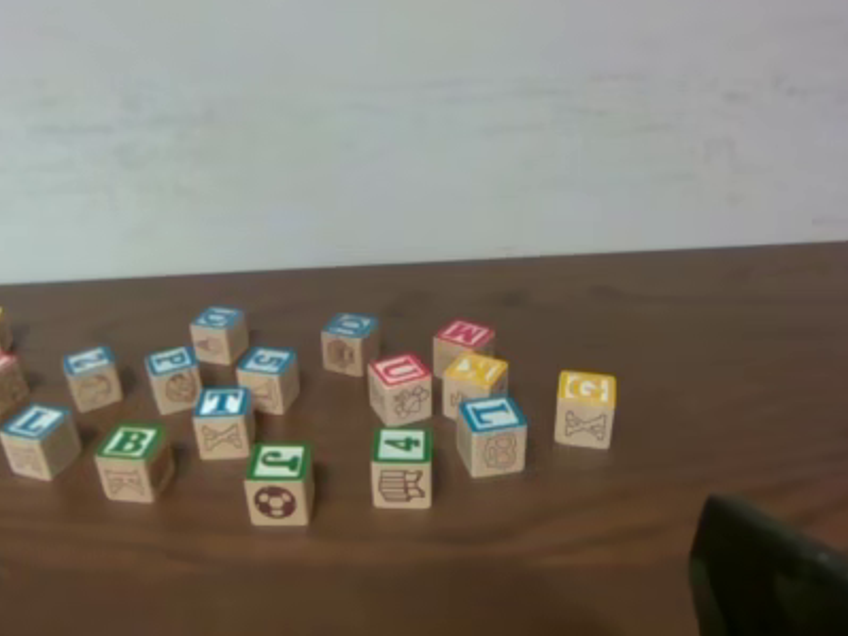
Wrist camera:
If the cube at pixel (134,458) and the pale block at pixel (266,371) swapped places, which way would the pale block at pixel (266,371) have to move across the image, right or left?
Left.
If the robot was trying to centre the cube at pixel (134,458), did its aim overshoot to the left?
No.
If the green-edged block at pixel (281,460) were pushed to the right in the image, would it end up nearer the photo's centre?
Yes.
